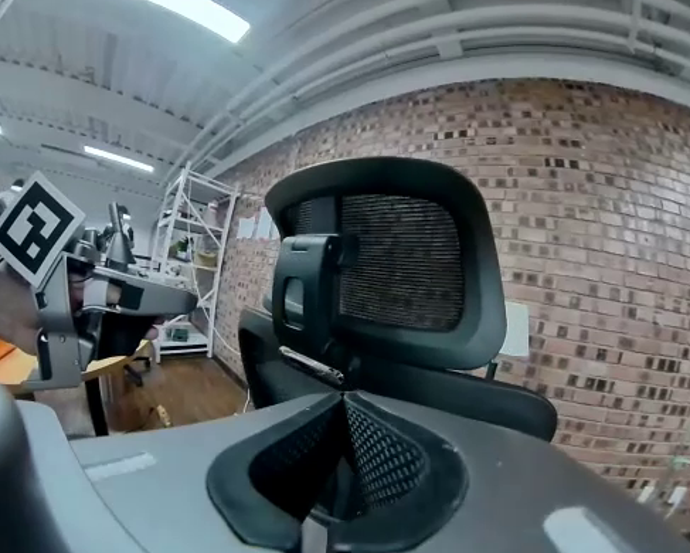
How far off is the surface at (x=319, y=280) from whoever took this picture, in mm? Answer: About 174mm.
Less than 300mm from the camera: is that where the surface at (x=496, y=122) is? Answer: no
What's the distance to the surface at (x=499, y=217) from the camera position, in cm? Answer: About 78.1cm from the camera.
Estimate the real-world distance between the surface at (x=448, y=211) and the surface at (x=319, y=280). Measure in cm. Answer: I'd say 12.6cm.
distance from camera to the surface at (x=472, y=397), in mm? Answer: Looks like 145mm.
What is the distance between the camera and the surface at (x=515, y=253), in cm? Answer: Around 73.3cm.
